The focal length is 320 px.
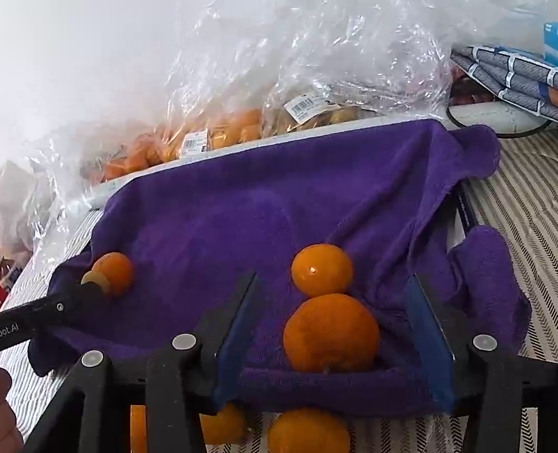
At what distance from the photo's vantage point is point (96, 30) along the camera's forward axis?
16.25 inches

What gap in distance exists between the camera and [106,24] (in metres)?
0.405

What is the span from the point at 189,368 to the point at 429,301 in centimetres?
7.2

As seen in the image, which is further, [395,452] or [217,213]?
[217,213]

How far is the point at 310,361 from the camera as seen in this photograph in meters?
0.126

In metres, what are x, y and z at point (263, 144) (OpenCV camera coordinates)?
(-0.015, -0.076, 0.298)

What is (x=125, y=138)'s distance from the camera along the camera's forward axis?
1.473 feet

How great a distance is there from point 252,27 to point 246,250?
299mm

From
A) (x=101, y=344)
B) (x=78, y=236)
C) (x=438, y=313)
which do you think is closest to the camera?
(x=438, y=313)

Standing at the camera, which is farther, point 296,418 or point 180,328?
point 180,328

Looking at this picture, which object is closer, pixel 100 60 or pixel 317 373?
pixel 317 373

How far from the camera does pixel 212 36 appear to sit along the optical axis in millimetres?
384

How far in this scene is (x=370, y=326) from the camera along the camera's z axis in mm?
130

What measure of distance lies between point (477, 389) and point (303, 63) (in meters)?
0.354

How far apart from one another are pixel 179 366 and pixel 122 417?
2.4 centimetres

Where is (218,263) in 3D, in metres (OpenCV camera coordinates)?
(-0.046, 0.028, 0.244)

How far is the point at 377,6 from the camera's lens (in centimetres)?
25.0

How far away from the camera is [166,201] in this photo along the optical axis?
335 mm

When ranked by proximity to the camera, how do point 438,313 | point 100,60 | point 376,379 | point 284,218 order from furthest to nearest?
point 100,60
point 284,218
point 376,379
point 438,313

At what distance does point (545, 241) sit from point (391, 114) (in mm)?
170

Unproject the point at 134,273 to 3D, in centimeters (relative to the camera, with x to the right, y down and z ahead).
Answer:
(-12.9, 4.3, 26.6)

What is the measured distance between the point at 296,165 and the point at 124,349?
20.2 cm

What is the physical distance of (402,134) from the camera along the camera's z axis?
23.5 centimetres
